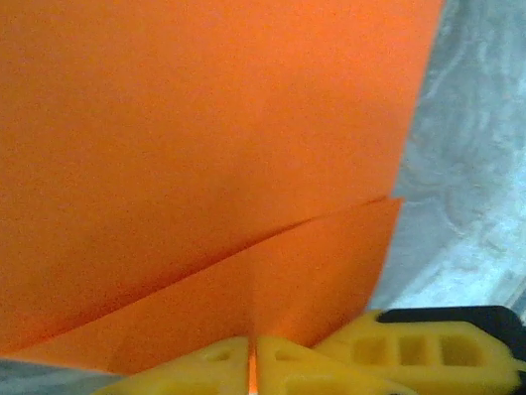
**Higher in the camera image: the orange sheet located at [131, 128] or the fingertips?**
The orange sheet located at [131, 128] is higher in the camera image.

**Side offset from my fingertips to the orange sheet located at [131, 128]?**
1.8 centimetres to the left, more or less.

